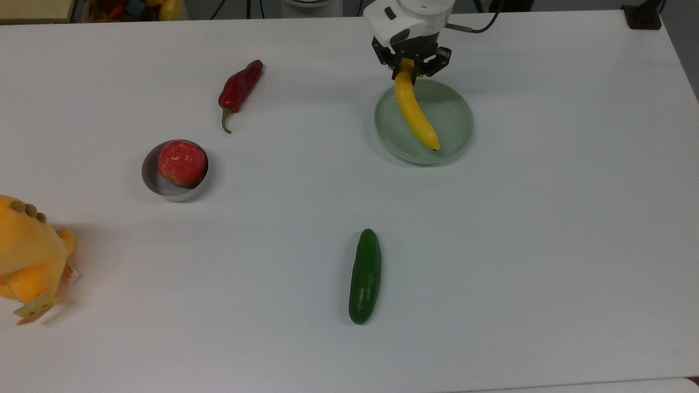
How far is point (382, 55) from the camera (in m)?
0.854
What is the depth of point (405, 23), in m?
0.698
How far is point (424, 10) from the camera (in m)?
0.684
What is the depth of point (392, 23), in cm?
70.1
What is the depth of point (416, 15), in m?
0.694
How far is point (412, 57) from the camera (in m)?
0.839
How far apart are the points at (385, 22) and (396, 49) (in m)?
0.131
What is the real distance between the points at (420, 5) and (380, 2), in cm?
6.7
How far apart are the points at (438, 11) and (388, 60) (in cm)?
19.6
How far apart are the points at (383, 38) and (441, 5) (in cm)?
9.2
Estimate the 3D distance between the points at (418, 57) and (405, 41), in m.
0.060
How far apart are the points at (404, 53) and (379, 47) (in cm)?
4.6
